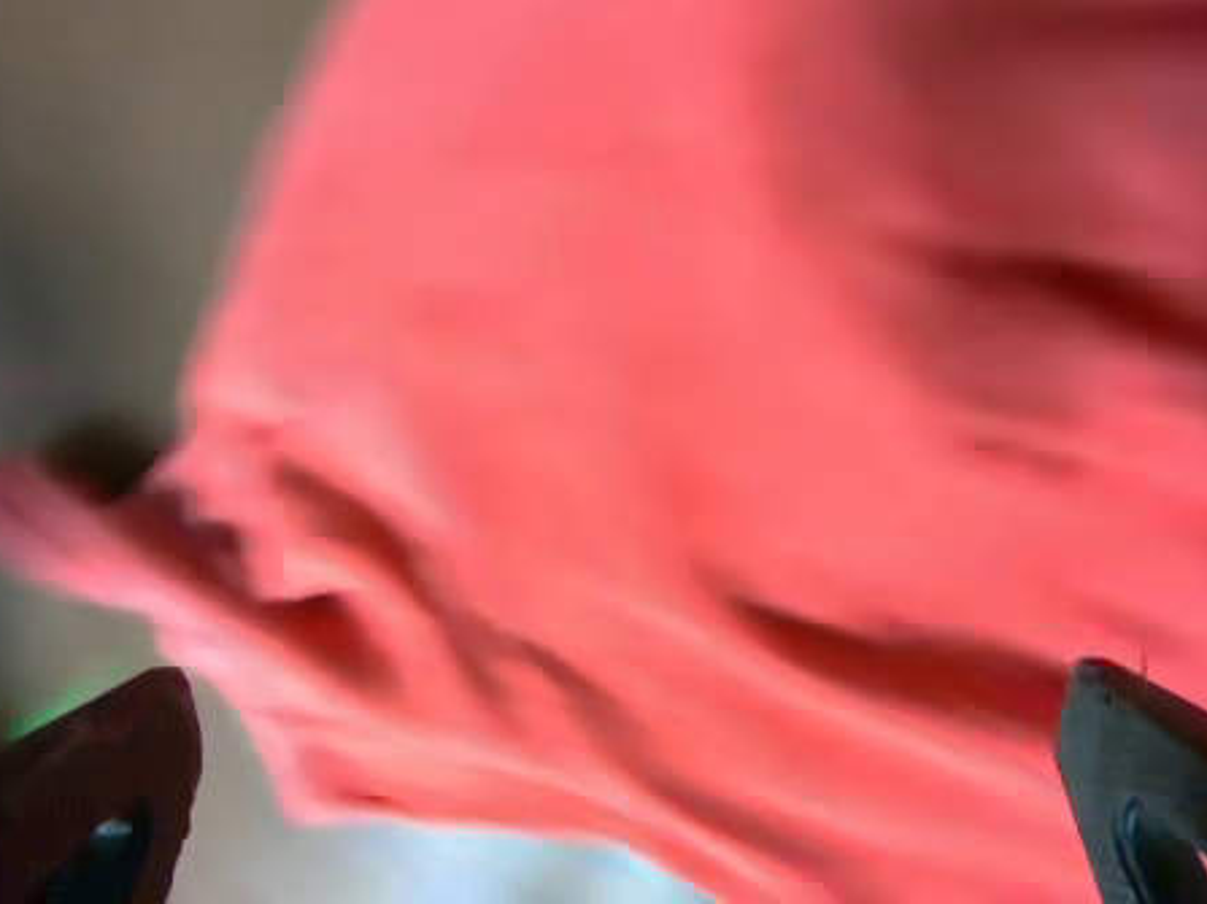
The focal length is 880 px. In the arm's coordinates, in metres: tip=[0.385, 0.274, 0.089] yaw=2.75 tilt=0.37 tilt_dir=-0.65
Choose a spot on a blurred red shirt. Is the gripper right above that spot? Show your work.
Blurred red shirt: pixel (849, 338)
Going straight down, the gripper lands at: (791, 438)
Offset right in the image ≈ 0.009 m
Offset up in the image ≈ 0.022 m
Image right, in the arm's axes = (cos(yaw), sin(yaw)) = (cos(2.75), sin(2.75)) = (-0.924, 0.382)
Image up, in the arm's axes = (-sin(yaw), cos(yaw)) = (-0.382, -0.924)
Move = offset right · image right + offset up · image up = 0.009 · (-0.924, 0.382) + 0.022 · (-0.382, -0.924) = (-0.017, -0.017) m
Goal = tip + move = (0.385, 0.274) + (-0.017, -0.017) = (0.368, 0.257) m
Length of the move = √((-0.017)² + (-0.017)²) = 0.024 m
Lined up (within 0.02 m)? 0.024 ≥ 0.02, so no
